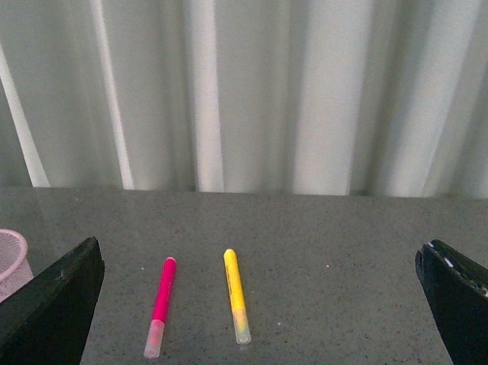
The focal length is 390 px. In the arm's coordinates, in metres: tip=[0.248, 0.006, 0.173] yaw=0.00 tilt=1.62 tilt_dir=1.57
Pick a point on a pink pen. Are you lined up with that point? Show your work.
Pink pen: at (160, 310)
Going straight down, the gripper lands: below the image
Gap right in the image ≈ -0.084 m
Gap up in the image ≈ 0.228 m
Image right, in the arm's axes = (cos(yaw), sin(yaw)) = (cos(0.00), sin(0.00)) = (1.000, 0.000)
Image up, in the arm's axes = (-sin(yaw), cos(yaw)) = (0.000, 1.000)
Move = gap right × image right + gap up × image up = -0.084 × (1.000, 0.000) + 0.228 × (0.000, 1.000) = (-0.084, 0.228) m
Goal = tip + move = (0.248, 0.006) + (-0.084, 0.228) = (0.164, 0.234) m
Distance to move = √((-0.084)² + 0.228²) = 0.243 m
Lined up (within 0.02 m)? 0.243 ≥ 0.02, so no
